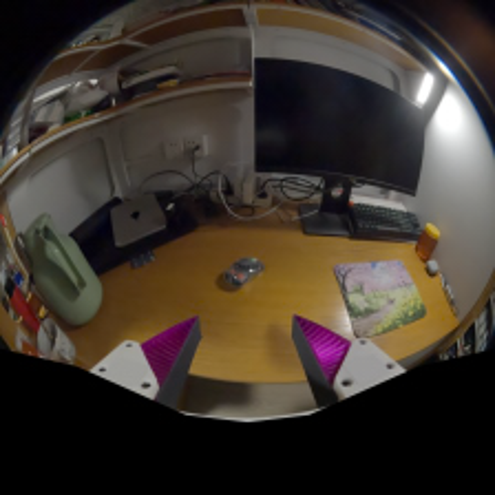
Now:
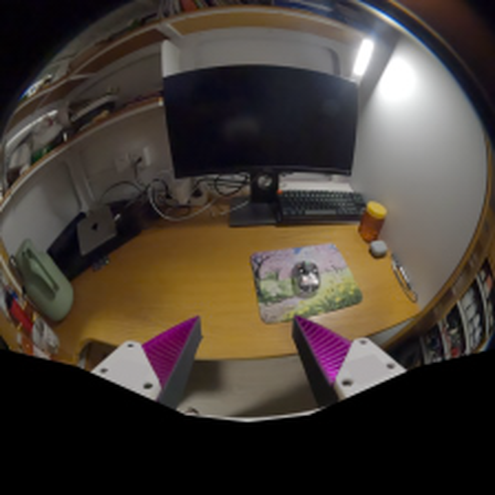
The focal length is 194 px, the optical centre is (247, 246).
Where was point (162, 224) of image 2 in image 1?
[224, 222]
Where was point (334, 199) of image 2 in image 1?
[396, 217]
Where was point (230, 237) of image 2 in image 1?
[307, 245]
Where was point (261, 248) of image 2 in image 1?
[342, 260]
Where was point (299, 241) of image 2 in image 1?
[373, 256]
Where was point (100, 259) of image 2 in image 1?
[142, 254]
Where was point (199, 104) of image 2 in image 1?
[296, 96]
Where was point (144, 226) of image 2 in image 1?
[200, 222]
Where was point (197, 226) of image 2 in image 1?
[267, 229]
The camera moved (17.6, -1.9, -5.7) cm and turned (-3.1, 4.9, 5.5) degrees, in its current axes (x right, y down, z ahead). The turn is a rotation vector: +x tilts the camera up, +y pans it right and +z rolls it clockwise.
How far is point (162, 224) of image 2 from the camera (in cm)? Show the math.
In image 1: (224, 222)
Lens distortion: too large to triangulate
Depth ≈ 67.0 cm
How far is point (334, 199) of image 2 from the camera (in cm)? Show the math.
In image 1: (396, 217)
Lens distortion: too large to triangulate
Depth ≈ 64.6 cm
